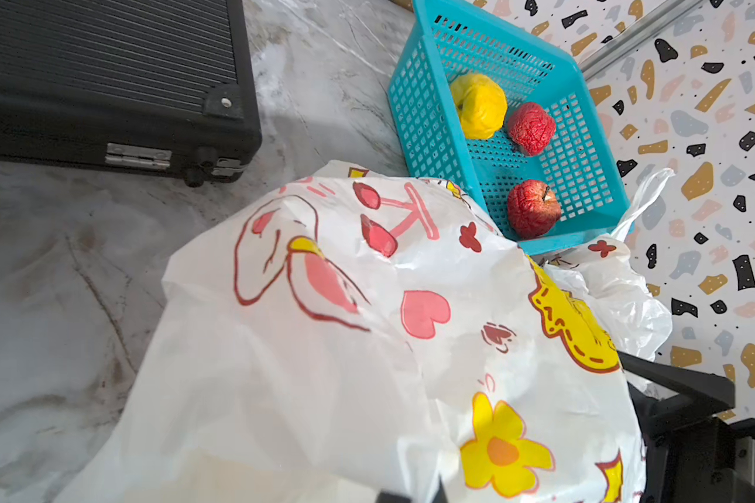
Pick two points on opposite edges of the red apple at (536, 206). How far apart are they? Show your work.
Actual size ≈ 6.8 cm
Edges: (509, 222), (555, 195)
Size in pixels = √((555 - 509)² + (222 - 195)²) = 53 px
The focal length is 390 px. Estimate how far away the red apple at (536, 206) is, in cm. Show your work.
Depth = focal length × actual size / size in pixels = 390 × 6.8 / 53 = 50.0 cm
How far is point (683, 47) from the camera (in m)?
0.677
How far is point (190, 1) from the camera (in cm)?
25.7
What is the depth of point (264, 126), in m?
0.336
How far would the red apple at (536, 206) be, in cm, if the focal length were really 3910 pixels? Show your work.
Depth = focal length × actual size / size in pixels = 3910 × 6.8 / 53 = 501.7 cm
